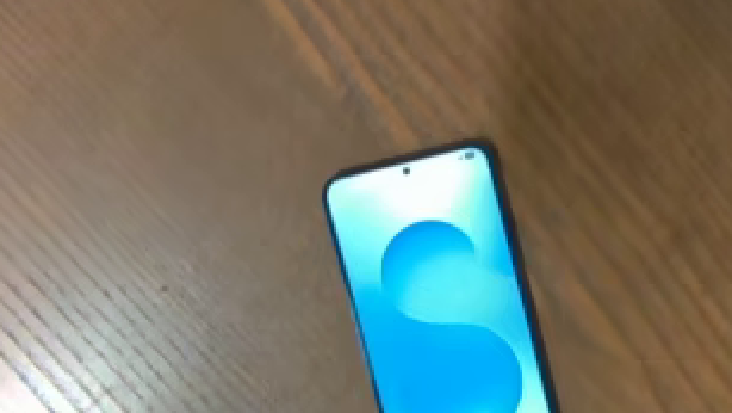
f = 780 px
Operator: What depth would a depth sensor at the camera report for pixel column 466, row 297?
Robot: Pixel column 466, row 297 has a depth from the camera of 13.3 inches.
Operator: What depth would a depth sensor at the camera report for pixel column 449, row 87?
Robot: The range from the camera to pixel column 449, row 87 is 13.6 inches.
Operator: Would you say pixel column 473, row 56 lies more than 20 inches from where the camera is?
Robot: no
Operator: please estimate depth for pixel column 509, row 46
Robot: Pixel column 509, row 46 appears at a camera distance of 13.7 inches.
